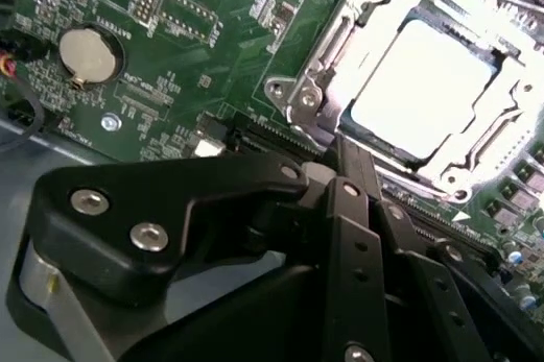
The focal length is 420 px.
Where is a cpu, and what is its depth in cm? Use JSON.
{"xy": [422, 87], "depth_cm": 15.5}
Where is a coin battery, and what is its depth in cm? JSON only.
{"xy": [88, 55], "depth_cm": 15.1}
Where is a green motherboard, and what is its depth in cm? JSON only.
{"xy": [171, 3], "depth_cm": 14.8}
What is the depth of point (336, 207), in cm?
10.8
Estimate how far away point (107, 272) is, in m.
0.069
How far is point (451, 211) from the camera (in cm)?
19.3
